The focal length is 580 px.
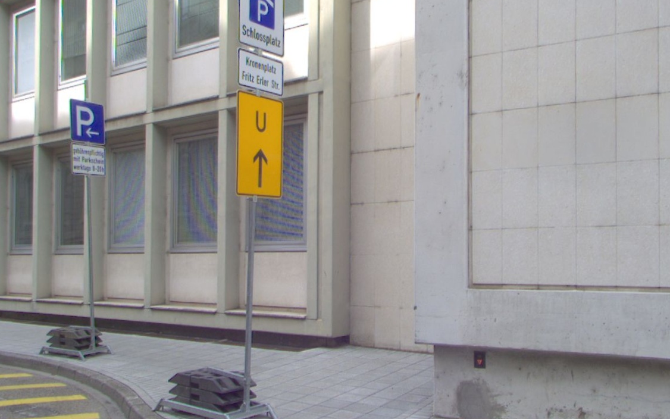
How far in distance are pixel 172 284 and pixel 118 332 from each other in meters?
1.39

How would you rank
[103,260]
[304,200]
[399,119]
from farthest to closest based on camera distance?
[103,260], [304,200], [399,119]

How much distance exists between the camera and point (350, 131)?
961 centimetres

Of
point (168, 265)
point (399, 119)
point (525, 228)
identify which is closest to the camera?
point (525, 228)

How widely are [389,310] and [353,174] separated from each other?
2.20 meters

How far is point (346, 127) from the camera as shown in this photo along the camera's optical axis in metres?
9.55

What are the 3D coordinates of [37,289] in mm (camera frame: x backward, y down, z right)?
(-13360, 1783, -6890)

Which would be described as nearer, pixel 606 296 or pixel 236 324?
pixel 606 296

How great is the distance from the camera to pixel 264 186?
212 inches

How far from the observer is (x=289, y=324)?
9443 mm

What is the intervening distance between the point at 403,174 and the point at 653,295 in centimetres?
489

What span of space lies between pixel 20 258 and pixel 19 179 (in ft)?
6.47

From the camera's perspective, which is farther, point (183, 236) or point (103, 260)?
point (103, 260)

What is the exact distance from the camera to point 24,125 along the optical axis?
14.6m

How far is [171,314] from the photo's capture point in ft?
35.9

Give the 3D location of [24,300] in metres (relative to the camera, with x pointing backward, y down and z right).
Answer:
(-13.60, 2.06, -7.33)

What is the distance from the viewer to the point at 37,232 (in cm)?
1346

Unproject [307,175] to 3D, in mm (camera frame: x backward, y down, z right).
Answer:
(-9860, -549, -465)

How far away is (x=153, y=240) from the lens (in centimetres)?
1141

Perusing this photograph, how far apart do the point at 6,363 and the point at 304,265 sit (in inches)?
192

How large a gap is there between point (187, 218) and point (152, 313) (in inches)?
76.8

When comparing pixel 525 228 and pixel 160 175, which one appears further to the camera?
pixel 160 175

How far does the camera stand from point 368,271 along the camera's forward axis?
9.35 meters
